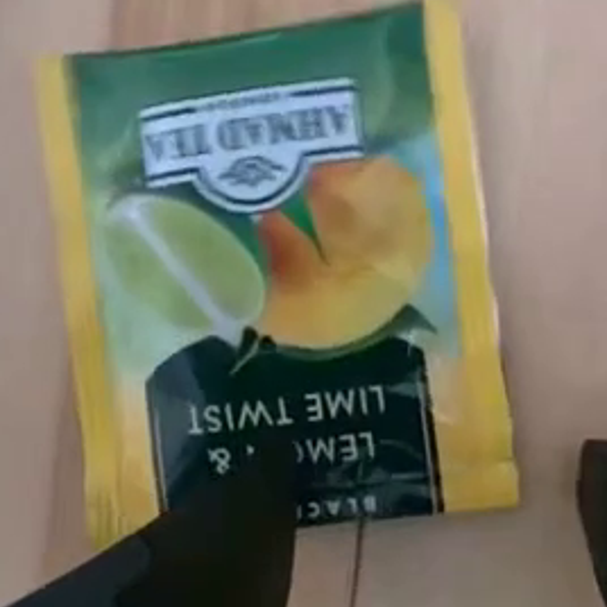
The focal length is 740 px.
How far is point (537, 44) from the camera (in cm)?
10.8
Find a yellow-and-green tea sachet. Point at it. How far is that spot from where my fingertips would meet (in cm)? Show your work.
Where the fingertips would meet: at (445, 478), depth: about 11.0 cm
Yellow-and-green tea sachet: at (293, 277), depth: about 10.7 cm
Ahead = object depth - fingertip depth = 10.7 - 11.0 = -0.3 cm
Right of the fingertips: about -2.2 cm
Down from the fingertips: about -3.0 cm
Total distance = sqrt(ahead^2 + right^2 + down^2) = sqrt((-0.3)^2 + (-2.2)^2 + (-3.0)^2) = 3.7 cm
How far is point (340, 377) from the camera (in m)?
0.107
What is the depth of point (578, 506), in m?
0.108
